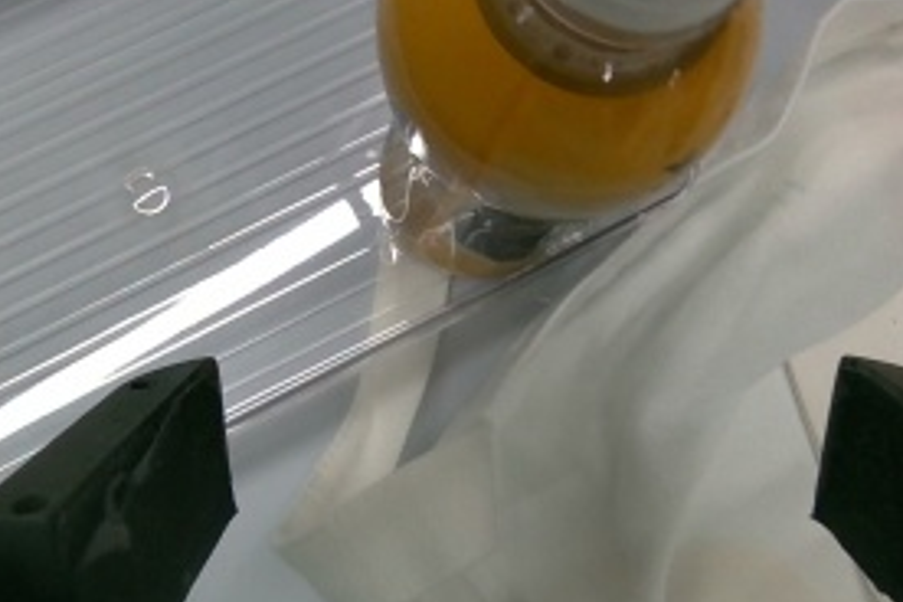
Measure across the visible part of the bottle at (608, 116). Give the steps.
Actual size ≈ 5.2 cm
Edge pixels: (397, 116), (727, 116)
Size in the image = 727 − 397 = 330 px
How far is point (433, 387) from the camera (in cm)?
23.4
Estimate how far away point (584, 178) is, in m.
0.106
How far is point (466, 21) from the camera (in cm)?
9.9
